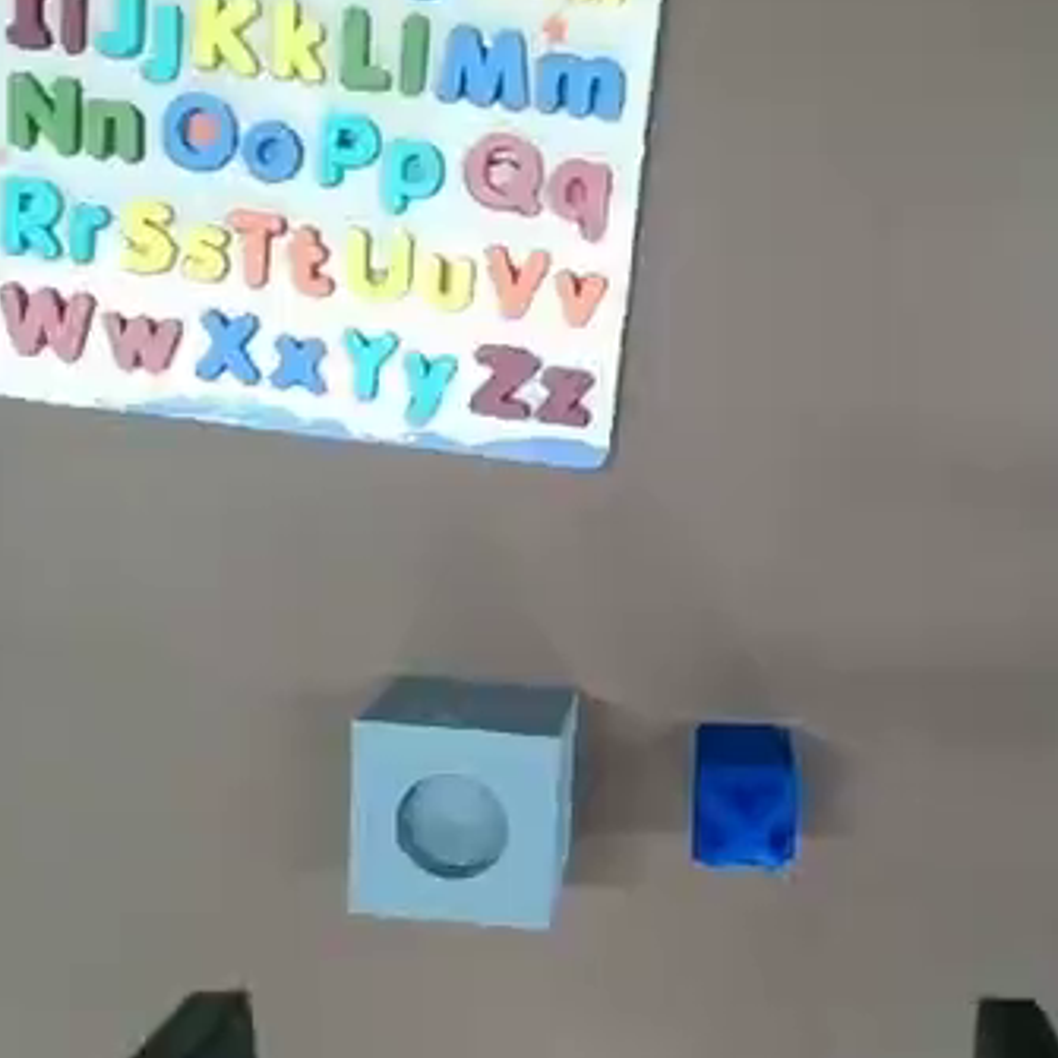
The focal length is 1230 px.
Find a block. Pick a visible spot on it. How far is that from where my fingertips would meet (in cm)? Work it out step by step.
Where the fingertips would meet: at (623, 1015), depth: about 15.6 cm
Block: at (462, 765), depth: about 53.3 cm
Forward = object depth - fingertip depth = 53.3 - 15.6 = 37.7 cm
Right of the fingertips: about -9.0 cm
Down from the fingertips: about 1.4 cm
Distance = sqrt(forward^2 + right^2 + down^2) = sqrt(37.7^2 + (-9.0)^2 + 1.4^2) = 38.8 cm
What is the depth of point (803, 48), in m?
0.542
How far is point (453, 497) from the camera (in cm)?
58.6
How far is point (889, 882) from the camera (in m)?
0.621
